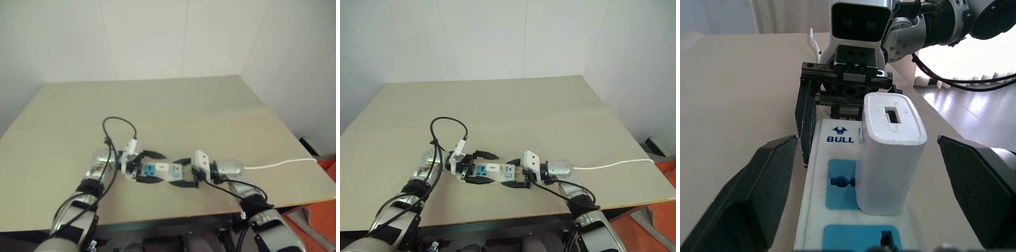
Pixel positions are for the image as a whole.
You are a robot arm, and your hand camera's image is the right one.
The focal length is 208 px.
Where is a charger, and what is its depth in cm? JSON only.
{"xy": [890, 152], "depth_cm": 8.5}
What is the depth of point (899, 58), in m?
0.28
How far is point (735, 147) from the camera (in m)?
0.20
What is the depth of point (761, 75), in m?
0.34
